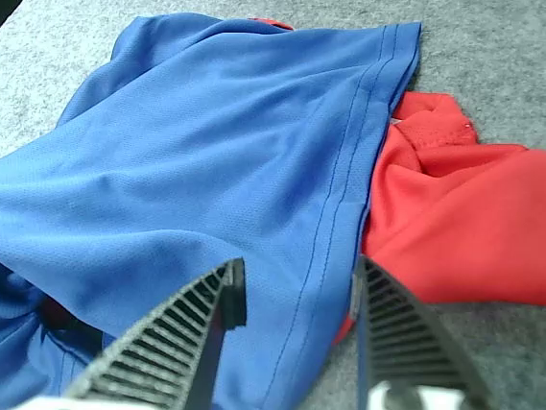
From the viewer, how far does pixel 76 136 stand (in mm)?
232

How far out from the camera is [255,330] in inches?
6.95

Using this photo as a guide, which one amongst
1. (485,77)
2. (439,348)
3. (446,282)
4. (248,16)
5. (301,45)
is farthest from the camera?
(248,16)

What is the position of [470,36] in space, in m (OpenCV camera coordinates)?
(0.106, -0.091, 0.233)

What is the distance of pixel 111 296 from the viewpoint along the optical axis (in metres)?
0.18

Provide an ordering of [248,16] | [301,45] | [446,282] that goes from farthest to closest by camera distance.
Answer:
1. [248,16]
2. [301,45]
3. [446,282]

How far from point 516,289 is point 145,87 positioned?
200mm

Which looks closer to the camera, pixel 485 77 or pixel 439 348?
pixel 439 348

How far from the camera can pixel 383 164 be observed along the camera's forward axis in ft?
0.63

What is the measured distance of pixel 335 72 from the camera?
22.9cm

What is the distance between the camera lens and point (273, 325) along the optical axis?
17.3cm

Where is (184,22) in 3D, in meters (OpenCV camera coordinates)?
(-0.050, -0.104, 0.246)

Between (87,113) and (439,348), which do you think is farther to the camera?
(87,113)

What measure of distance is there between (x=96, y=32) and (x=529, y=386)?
1.138 feet

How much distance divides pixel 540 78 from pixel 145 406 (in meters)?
0.23

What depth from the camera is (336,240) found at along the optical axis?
0.18 metres

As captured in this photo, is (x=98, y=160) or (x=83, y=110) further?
(x=83, y=110)

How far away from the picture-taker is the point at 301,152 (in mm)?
203

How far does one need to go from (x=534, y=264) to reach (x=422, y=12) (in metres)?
0.16

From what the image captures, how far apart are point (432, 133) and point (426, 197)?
0.04 m

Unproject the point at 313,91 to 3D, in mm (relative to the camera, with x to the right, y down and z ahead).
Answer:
(21, -59, 225)

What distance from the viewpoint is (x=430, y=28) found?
0.24m

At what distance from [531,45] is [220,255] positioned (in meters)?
0.19
